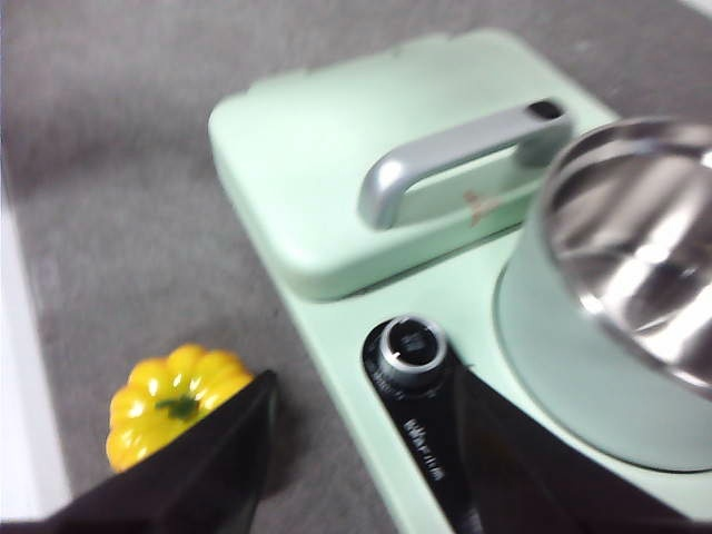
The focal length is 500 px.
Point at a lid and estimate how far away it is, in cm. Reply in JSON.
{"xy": [309, 144], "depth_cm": 31.6}
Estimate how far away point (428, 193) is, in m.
0.28
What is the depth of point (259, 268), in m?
0.37
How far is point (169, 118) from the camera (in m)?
0.46
